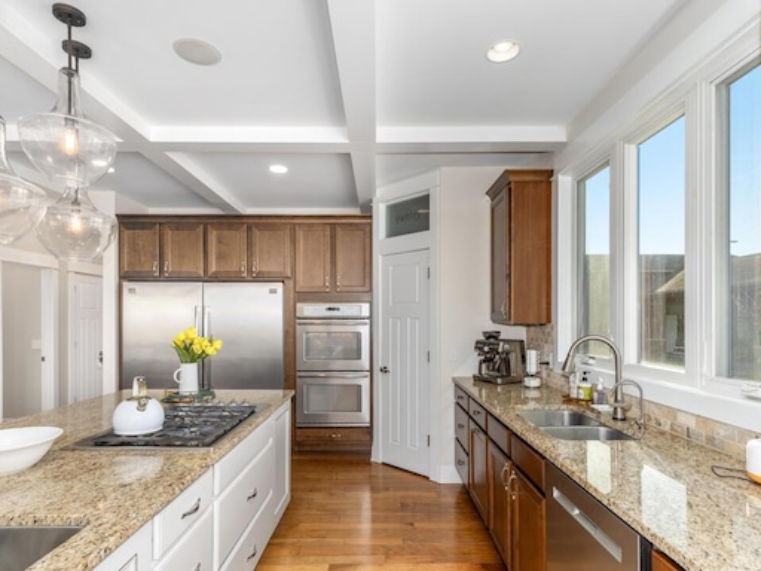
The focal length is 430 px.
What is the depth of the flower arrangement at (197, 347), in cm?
260.5
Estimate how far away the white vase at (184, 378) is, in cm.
263.5
